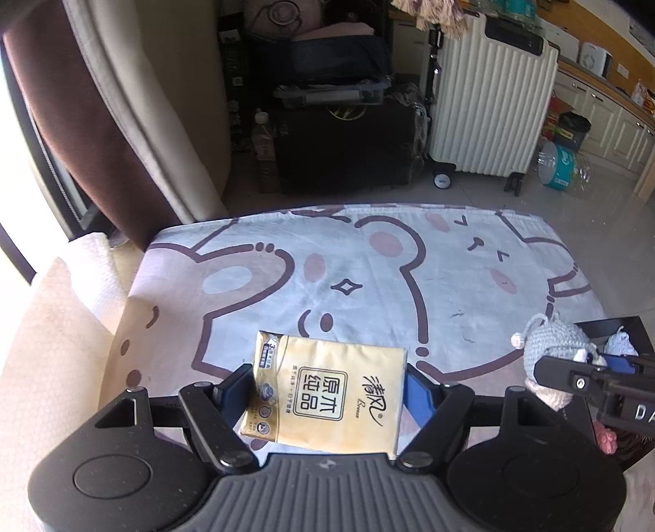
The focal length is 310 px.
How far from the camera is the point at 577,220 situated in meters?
0.763

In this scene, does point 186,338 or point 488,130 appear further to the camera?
point 488,130

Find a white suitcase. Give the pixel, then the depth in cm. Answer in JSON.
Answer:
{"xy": [487, 94], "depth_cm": 57.4}

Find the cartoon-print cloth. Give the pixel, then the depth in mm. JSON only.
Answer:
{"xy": [369, 266], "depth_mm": 389}

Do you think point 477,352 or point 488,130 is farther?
point 488,130

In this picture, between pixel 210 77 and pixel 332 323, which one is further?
pixel 210 77

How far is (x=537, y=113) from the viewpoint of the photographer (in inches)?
23.21

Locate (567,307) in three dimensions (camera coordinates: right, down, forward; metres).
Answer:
(0.353, 0.011, 0.346)

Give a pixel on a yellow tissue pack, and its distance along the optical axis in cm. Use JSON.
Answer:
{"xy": [328, 393], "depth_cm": 12.5}

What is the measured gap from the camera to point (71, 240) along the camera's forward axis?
0.372m

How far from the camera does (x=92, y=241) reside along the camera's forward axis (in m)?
0.258

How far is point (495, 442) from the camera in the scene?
6.1 cm

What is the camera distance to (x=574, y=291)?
363 mm

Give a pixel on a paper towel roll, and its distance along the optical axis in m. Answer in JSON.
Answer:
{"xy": [94, 270], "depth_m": 0.287}

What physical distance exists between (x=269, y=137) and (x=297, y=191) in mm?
155

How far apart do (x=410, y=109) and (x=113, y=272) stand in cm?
70.8

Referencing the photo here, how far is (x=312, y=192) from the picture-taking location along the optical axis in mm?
728

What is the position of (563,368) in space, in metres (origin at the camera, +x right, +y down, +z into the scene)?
(0.136, 0.039, 0.133)

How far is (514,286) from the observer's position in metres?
0.368

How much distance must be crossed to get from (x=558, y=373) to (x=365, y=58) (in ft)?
2.561

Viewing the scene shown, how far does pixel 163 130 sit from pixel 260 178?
447 millimetres

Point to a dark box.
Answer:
(615, 323)
